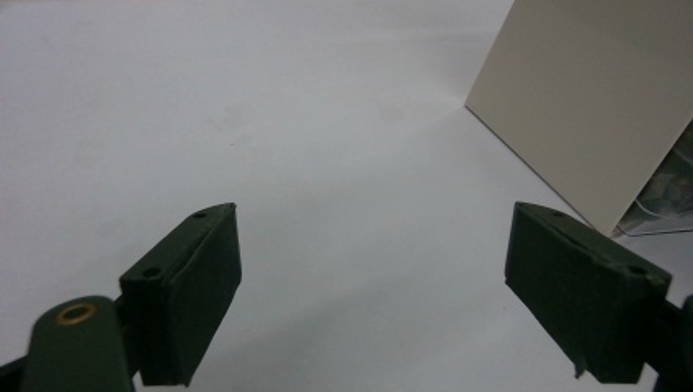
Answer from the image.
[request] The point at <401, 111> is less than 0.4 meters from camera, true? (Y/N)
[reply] Y.
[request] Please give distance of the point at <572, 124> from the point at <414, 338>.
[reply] roughly 0.145 meters
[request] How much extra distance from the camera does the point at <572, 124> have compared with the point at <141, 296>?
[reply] About 0.129 meters further away.
